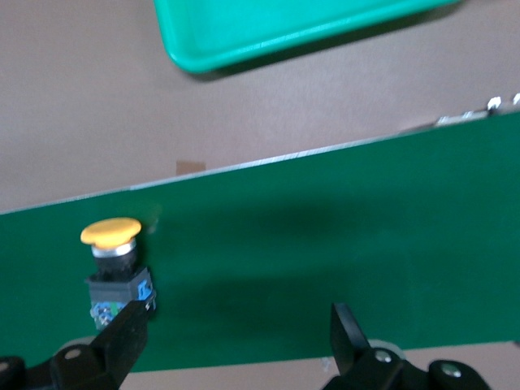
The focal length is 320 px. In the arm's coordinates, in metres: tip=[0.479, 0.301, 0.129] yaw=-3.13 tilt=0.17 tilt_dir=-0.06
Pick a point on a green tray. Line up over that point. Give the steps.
Green tray: pixel (208, 34)
Spot straight below the gripper: (261, 269)
Gap right in the picture ≈ -0.055 m
Gap up in the picture ≈ 0.192 m
Picture right, in the arm's axes = (cos(yaw), sin(yaw)) = (cos(-3.13), sin(-3.13)) = (-1.000, -0.012)
Picture up, in the arm's axes = (-sin(yaw), cos(yaw)) = (0.012, -1.000)
Move = gap right × picture right + gap up × picture up = -0.055 × (-1.000, -0.012) + 0.192 × (0.012, -1.000) = (0.057, -0.191) m
Goal = tip + move = (0.479, 0.301) + (0.057, -0.191) = (0.536, 0.110) m
Length of the move = √(0.057² + (-0.191)²) = 0.199 m
Lined up before the move (within 0.02 m)? 0.199 ≥ 0.02, so no
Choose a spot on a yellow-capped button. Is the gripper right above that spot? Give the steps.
Yellow-capped button: pixel (110, 233)
Spot straight below the gripper: (261, 269)
Gap right in the picture ≈ -0.103 m
Gap up in the picture ≈ 0.029 m
Picture right, in the arm's axes = (cos(yaw), sin(yaw)) = (cos(-3.13), sin(-3.13)) = (-1.000, -0.012)
Picture up, in the arm's axes = (-sin(yaw), cos(yaw)) = (0.012, -1.000)
Move = gap right × picture right + gap up × picture up = -0.103 × (-1.000, -0.012) + 0.029 × (0.012, -1.000) = (0.103, -0.028) m
Goal = tip + move = (0.479, 0.301) + (0.103, -0.028) = (0.582, 0.273) m
Length of the move = √(0.103² + (-0.028)²) = 0.107 m
Lined up (within 0.02 m)? 0.107 ≥ 0.02, so no
